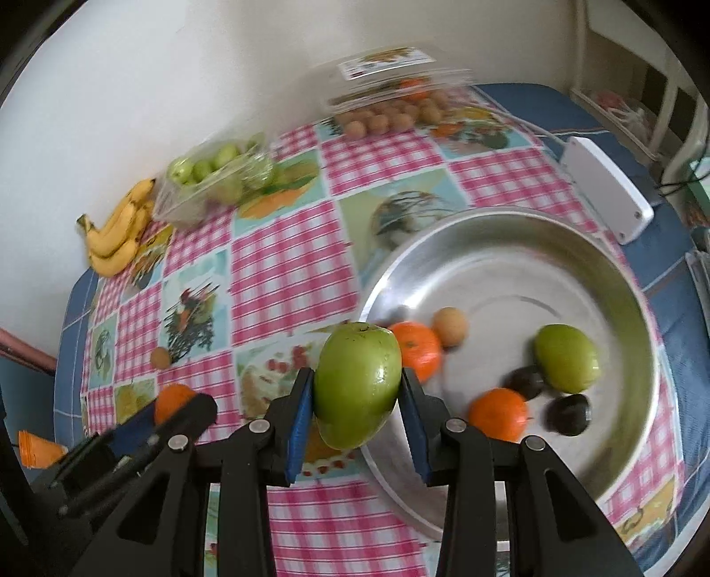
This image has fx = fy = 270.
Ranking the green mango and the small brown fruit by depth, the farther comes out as the small brown fruit.
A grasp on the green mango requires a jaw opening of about 1.3 inches.
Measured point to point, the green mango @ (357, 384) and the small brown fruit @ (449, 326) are 3.6 inches apart.
